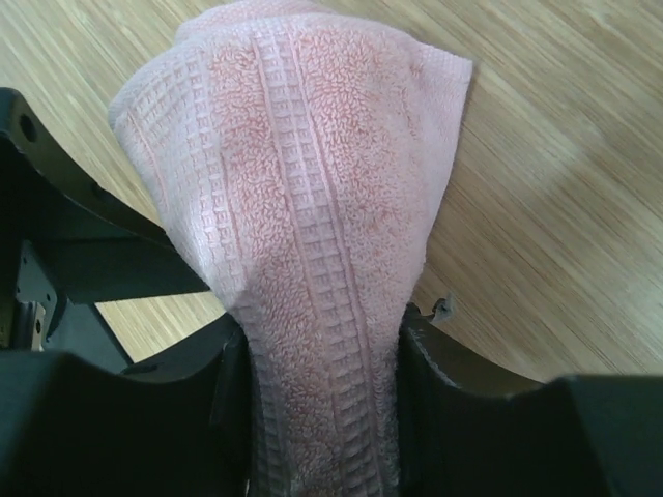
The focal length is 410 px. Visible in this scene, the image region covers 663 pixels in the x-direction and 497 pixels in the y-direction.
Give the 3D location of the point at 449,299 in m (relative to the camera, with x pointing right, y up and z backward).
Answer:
(0.042, -0.019, -0.148)

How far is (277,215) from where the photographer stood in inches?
3.68

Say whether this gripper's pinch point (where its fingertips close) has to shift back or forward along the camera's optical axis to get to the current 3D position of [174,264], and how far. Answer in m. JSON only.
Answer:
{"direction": "forward", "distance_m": 0.020}

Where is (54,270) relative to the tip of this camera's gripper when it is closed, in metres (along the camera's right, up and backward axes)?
(-0.104, 0.009, -0.004)

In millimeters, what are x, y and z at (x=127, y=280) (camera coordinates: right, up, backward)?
(-87, -14, -170)

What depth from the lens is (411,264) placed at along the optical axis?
0.104 metres

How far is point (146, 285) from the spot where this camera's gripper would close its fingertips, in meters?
0.084

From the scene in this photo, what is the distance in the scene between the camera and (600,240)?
0.119 metres

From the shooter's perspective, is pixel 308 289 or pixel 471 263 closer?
pixel 308 289

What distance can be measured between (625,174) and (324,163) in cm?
8.5

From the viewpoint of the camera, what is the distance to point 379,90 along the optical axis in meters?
0.105

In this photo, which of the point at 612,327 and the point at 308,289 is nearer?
the point at 308,289

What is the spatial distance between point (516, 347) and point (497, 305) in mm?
16

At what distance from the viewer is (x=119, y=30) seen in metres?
0.217

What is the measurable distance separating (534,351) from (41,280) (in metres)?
0.178

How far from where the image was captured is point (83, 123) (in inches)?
10.13

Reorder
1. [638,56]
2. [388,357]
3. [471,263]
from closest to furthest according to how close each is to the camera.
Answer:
1. [388,357]
2. [638,56]
3. [471,263]

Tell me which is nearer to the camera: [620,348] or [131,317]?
[620,348]

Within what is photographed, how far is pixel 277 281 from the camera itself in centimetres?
9.3

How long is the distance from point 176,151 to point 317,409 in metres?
0.070

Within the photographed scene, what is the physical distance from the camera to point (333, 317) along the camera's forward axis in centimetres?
9.3

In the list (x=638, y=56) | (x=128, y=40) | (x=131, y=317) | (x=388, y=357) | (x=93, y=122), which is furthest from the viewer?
(x=131, y=317)

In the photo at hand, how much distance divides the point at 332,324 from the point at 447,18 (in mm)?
105

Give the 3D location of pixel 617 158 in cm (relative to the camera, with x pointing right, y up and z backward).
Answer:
(8.0, 2.5, -11.3)

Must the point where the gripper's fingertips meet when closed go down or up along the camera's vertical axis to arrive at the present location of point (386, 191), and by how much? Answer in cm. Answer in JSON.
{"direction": "up", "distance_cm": 3.2}

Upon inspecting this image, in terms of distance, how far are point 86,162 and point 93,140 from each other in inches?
0.74

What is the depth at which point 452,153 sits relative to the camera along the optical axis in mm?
129
